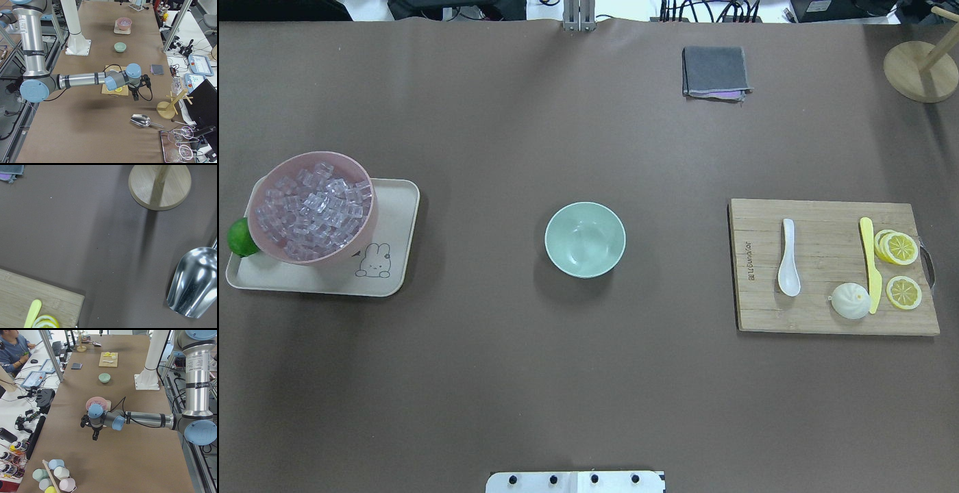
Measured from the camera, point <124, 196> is 15.7 in away.
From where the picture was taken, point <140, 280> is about 13.9 in away.
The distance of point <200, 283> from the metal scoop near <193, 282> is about 0.5 in.
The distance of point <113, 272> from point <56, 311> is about 5.9 in.
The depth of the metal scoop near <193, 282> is 12.3 in.
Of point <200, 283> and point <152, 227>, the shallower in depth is point <200, 283>.
